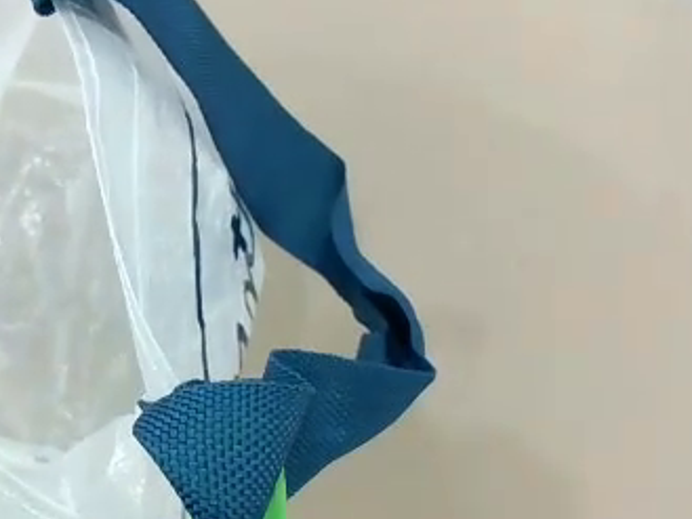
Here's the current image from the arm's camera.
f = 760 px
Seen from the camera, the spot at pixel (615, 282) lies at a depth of 40.9 cm.
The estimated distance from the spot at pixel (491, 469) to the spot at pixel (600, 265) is 12.7 cm.
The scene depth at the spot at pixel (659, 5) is 44.2 cm.
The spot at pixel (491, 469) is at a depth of 39.2 cm.
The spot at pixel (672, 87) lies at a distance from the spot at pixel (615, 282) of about 12.9 cm.
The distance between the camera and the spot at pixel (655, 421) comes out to 39.0 cm.
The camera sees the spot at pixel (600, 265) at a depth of 41.1 cm.
